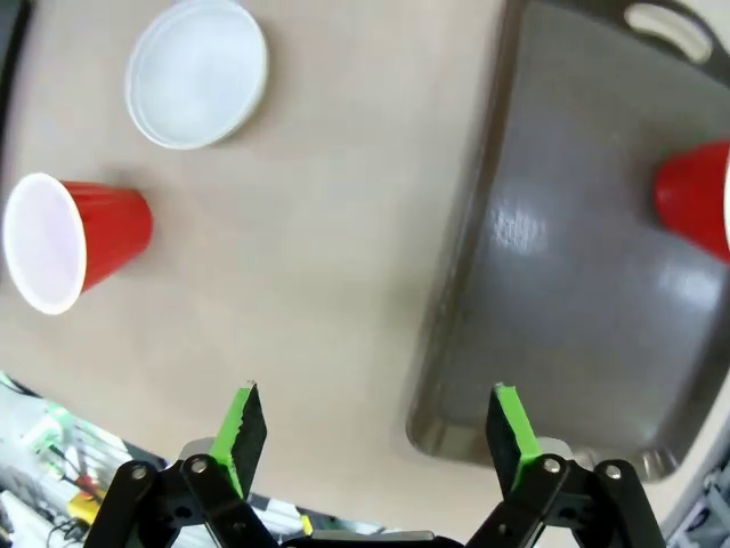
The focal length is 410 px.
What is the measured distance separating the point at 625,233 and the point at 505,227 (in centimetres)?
9.9

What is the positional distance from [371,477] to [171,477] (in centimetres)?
30.1

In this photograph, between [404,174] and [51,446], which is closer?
[404,174]

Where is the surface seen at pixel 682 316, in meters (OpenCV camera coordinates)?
(0.269, 0.029, 0.285)

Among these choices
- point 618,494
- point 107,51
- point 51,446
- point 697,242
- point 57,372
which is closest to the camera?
point 618,494

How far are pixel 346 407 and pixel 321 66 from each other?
274 mm

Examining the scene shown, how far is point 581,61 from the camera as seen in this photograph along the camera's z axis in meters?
0.250

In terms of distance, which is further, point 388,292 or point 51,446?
point 51,446

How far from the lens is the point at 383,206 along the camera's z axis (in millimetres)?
298

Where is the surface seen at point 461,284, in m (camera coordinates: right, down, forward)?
(0.067, 0.001, 0.301)

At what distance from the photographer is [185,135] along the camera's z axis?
0.296 meters

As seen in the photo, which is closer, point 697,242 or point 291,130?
point 697,242

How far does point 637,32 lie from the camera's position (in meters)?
0.236

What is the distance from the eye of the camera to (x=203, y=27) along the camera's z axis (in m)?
0.256

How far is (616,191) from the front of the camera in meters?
0.270

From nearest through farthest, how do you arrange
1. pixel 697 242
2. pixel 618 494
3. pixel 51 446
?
pixel 618 494 < pixel 697 242 < pixel 51 446

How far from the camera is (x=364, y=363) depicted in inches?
12.97

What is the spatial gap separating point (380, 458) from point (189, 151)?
1.021ft

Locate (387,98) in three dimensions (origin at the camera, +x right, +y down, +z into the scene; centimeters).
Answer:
(1.2, -13.3, 27.9)

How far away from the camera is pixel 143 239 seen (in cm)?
31.3

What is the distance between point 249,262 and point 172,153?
0.114 meters

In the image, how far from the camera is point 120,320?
0.350 metres

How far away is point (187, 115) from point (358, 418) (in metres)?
0.290
